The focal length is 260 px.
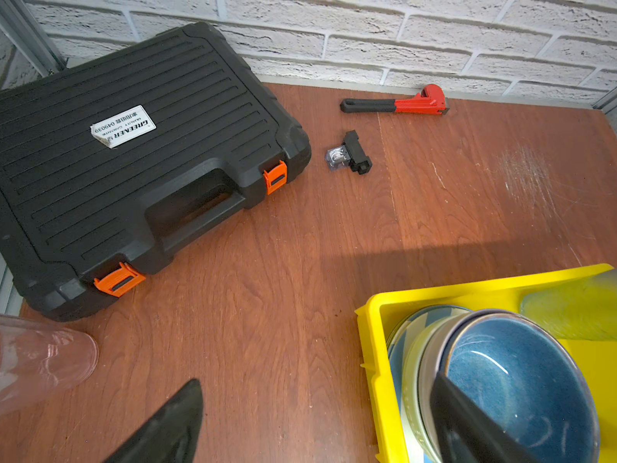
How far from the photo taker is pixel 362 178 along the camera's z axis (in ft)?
1.511

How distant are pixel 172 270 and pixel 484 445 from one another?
38.3cm

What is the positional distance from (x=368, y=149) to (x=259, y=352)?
14.47 inches

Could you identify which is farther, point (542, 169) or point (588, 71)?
point (588, 71)

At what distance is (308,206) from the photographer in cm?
42.8

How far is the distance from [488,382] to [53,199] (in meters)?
0.515

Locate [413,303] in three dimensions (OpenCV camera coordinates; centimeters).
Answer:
(12.5, 8.1, 30.2)

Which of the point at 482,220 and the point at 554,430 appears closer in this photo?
the point at 554,430

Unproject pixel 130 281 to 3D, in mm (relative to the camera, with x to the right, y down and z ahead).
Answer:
(-214, 56, 321)

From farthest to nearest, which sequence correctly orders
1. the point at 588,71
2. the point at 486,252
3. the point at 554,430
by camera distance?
the point at 588,71
the point at 486,252
the point at 554,430

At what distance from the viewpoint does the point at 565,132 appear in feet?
1.881

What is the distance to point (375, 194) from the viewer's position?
453 millimetres

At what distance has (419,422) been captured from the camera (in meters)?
0.232

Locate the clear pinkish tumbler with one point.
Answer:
[27,361]

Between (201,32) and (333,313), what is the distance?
0.447m

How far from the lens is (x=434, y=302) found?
327 millimetres

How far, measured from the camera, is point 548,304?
1.174 ft

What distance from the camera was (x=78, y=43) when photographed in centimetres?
47.2
